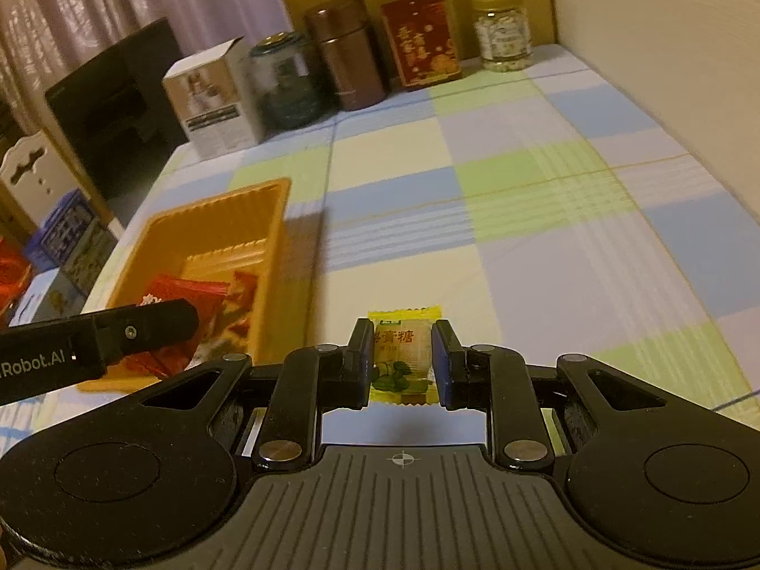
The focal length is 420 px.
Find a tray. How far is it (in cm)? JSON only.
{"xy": [218, 212], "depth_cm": 48.8}
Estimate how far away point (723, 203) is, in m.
0.351
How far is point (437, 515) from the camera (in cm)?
4.5
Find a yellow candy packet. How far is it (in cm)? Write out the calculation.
Position in the image: (403, 353)
Edges: (404, 309), (406, 405)
Apparent size = sqrt((406 - 404)**2 + (405 - 309)**2) = 96 px
Physical size ~ 3.3 cm
Distance = focal length * physical size / apparent size = 420 * 3.3 / 96 = 14.4 cm
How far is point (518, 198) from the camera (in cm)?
44.5
